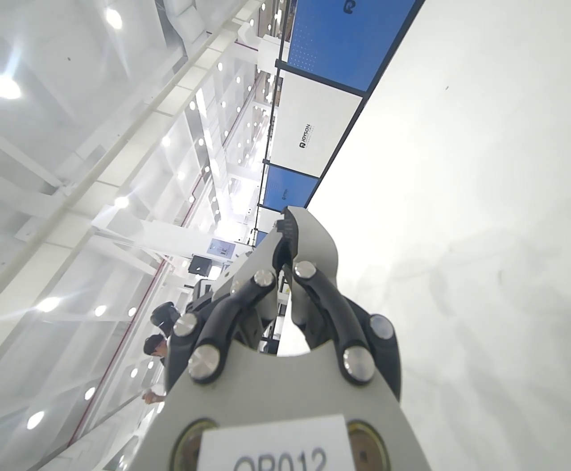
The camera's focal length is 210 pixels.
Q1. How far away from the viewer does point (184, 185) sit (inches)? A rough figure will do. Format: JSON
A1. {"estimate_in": 238}

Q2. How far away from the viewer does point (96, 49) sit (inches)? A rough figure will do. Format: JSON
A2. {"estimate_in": 137}

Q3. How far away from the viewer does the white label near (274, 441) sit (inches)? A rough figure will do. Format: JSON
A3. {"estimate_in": 2}

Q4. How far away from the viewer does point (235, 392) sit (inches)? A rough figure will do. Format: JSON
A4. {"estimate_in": 2}

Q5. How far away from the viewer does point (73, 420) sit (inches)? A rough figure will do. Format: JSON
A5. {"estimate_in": 178}

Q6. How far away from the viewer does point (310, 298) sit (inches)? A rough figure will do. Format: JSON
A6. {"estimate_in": 3}

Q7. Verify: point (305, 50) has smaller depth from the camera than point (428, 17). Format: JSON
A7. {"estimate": false}

